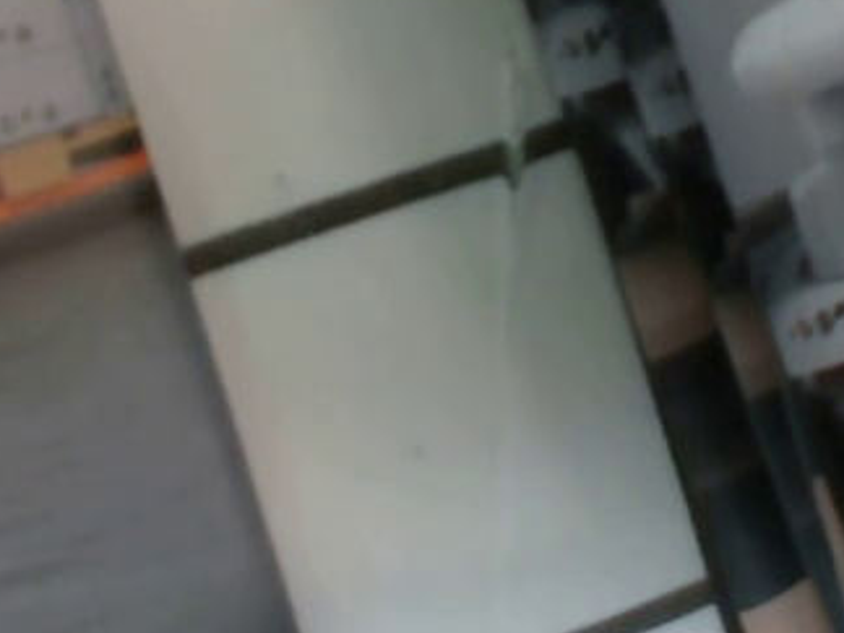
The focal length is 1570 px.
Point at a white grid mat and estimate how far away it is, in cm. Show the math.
Pixel: (365, 115)
Endpoints: (192, 273), (575, 154)
Size in the image = sqrt((575 - 192)**2 + (273 - 154)**2) = 401 px
Physical size ~ 3.1 cm
Depth = focal length * physical size / size in the image = 1570 * 3.1 / 401 = 12.1 cm
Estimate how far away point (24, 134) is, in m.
0.10
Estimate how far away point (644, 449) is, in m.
0.13
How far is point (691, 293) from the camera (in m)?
0.12
